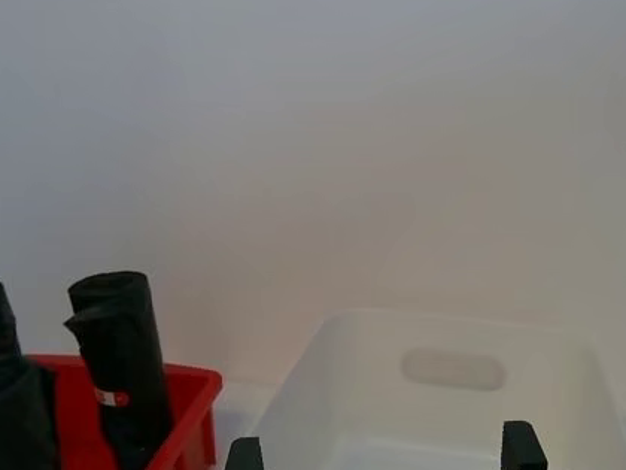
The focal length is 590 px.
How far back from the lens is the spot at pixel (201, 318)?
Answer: 55 centimeters
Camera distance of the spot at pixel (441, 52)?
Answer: 43 centimeters
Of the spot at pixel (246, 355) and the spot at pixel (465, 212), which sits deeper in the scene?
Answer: the spot at pixel (246, 355)
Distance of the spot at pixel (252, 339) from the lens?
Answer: 55 centimeters
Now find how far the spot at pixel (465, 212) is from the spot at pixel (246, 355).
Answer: 25 centimeters
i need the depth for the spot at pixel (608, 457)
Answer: 30 centimeters
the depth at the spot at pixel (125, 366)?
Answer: 38 centimeters
